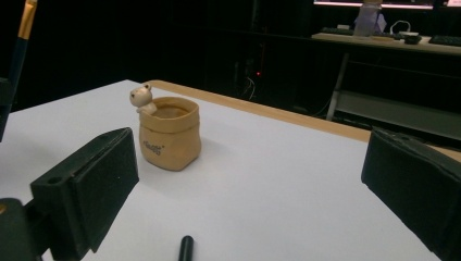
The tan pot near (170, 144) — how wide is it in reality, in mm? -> 75
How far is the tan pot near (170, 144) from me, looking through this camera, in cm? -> 29
